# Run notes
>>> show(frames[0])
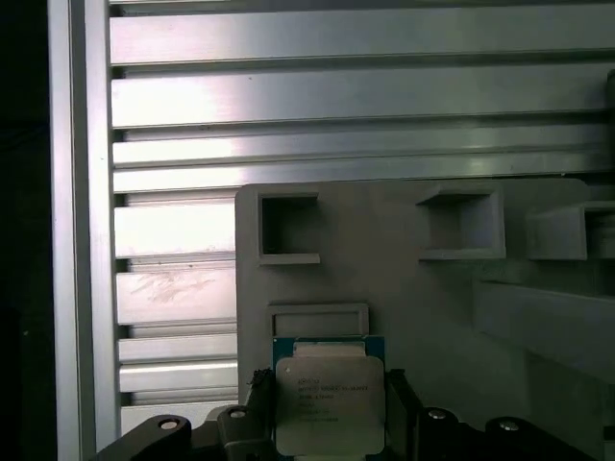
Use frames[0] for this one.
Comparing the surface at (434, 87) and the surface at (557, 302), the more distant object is the surface at (434, 87).
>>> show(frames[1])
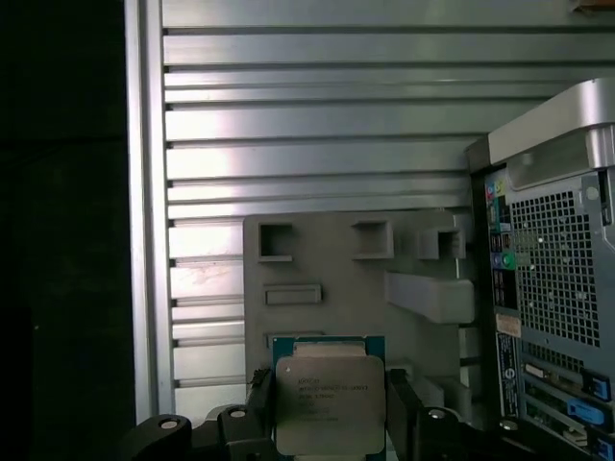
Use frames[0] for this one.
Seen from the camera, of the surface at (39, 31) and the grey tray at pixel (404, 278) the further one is the surface at (39, 31).
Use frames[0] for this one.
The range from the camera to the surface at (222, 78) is 236 mm.
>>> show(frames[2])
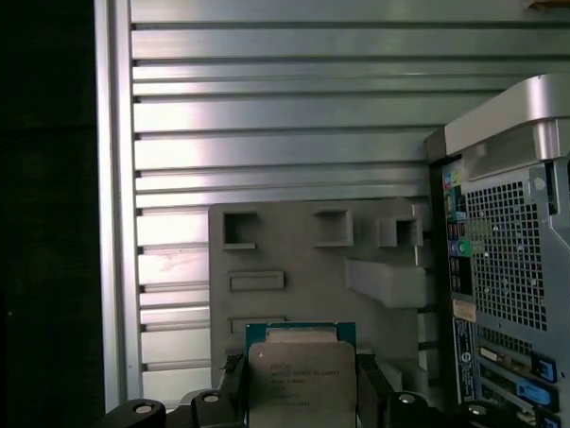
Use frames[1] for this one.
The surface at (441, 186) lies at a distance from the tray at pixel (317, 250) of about 149 mm.
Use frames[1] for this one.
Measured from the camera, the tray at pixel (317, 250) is 385 mm away.
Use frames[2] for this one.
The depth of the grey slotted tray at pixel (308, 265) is 392 mm.
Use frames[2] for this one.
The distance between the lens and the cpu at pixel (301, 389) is 146 mm.
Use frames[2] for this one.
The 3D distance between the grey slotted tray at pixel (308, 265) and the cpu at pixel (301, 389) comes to 247 mm.
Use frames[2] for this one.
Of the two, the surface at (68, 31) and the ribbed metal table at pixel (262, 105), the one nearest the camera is the ribbed metal table at pixel (262, 105).
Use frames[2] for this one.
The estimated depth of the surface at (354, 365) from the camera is 149 mm.
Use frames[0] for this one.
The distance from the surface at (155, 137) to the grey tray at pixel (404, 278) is 175 mm.
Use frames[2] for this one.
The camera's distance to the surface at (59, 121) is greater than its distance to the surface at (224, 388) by 1050 mm.
